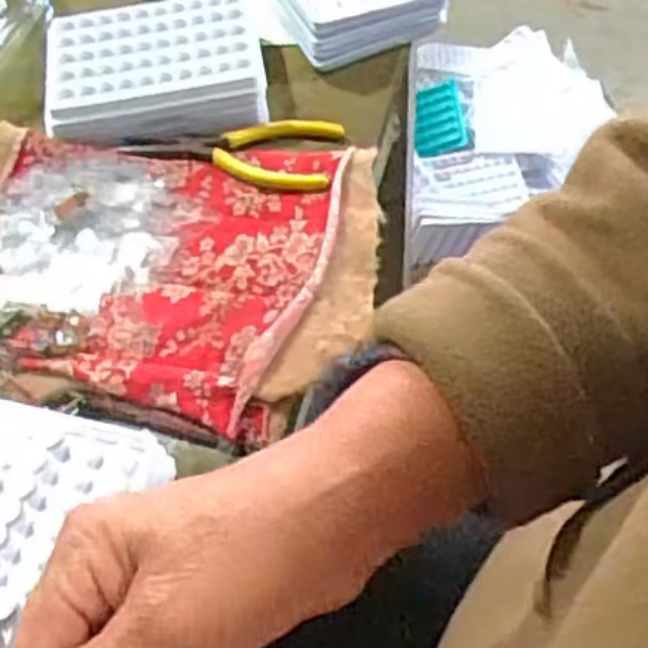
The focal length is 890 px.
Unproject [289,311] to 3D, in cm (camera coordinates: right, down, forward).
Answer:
(-1.7, -0.6, 42.5)

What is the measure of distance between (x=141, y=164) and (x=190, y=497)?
0.919 feet

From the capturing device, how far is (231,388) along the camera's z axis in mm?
410

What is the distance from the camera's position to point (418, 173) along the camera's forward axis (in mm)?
978

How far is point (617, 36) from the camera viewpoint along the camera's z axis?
5.403ft

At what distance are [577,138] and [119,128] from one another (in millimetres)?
667

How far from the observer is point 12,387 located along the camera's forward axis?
41.7cm

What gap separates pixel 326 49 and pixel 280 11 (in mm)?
41

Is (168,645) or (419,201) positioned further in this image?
(419,201)

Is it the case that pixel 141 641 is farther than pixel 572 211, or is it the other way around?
pixel 572 211

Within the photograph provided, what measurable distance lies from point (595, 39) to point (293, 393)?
1461 millimetres

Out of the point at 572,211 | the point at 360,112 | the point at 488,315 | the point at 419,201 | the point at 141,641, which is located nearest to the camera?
the point at 141,641

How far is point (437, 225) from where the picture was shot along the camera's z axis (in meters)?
0.926

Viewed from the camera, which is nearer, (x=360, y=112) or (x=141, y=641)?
(x=141, y=641)

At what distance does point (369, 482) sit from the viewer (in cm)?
26.3

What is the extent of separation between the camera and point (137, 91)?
0.506 m

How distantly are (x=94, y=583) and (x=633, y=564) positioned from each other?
149mm

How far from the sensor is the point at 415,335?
284 millimetres

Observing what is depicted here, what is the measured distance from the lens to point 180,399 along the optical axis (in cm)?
41.1

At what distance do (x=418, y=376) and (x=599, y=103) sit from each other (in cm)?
85.9

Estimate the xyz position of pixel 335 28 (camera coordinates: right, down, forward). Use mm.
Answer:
(7, -177, 527)

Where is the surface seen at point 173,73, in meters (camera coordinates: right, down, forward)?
(-0.088, -0.146, 0.509)

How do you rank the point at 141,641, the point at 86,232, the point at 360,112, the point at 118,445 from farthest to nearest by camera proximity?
the point at 360,112 → the point at 86,232 → the point at 118,445 → the point at 141,641
